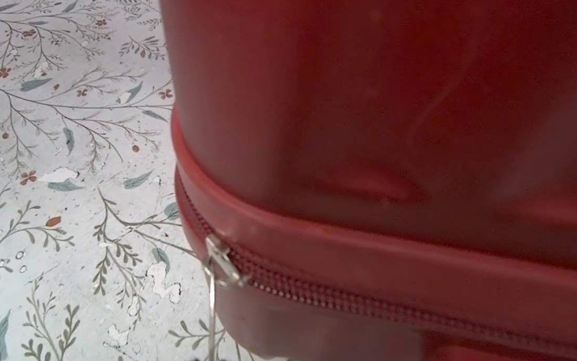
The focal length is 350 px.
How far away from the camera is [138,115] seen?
12.18 inches

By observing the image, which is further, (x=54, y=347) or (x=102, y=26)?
(x=102, y=26)

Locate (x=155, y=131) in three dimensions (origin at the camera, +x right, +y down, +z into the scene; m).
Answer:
(-0.119, -0.041, 0.298)

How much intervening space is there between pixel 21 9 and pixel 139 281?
443 mm

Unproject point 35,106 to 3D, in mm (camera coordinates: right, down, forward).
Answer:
(-254, -71, 310)

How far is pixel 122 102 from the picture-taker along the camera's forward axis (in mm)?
319

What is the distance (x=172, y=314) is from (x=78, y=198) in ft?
0.401

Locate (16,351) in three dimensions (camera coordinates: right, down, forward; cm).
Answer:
(-16.4, 9.7, 18.2)

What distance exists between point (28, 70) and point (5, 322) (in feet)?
0.907

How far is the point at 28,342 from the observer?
185 mm

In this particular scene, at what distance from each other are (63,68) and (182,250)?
0.867ft

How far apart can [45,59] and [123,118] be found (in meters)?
0.153

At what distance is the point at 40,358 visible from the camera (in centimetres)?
18.1

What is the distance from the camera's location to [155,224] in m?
0.243

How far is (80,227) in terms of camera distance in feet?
0.771

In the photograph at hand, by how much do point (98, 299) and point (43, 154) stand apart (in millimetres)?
149

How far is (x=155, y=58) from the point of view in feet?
1.197

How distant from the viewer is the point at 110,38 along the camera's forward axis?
0.384 meters

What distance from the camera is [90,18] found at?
0.409 m

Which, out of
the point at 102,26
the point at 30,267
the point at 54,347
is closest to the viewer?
the point at 54,347

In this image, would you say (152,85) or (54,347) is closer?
(54,347)

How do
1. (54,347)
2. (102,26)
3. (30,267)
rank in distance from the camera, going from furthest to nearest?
(102,26)
(30,267)
(54,347)
